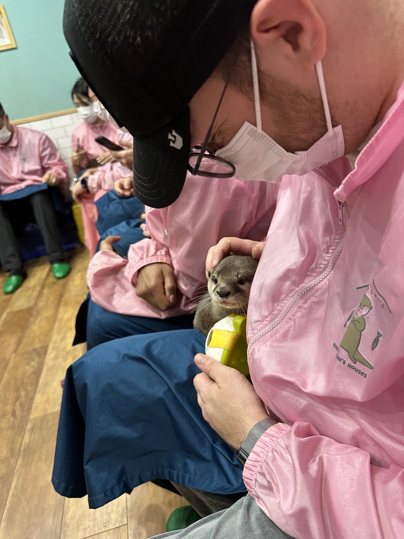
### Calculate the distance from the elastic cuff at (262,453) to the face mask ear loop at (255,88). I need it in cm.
39.8 cm

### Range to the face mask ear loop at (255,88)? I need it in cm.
44.9 cm

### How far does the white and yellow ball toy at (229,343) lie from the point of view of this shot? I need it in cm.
69.3 cm

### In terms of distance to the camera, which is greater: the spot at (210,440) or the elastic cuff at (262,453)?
The spot at (210,440)

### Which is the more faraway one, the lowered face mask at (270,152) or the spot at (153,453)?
The spot at (153,453)

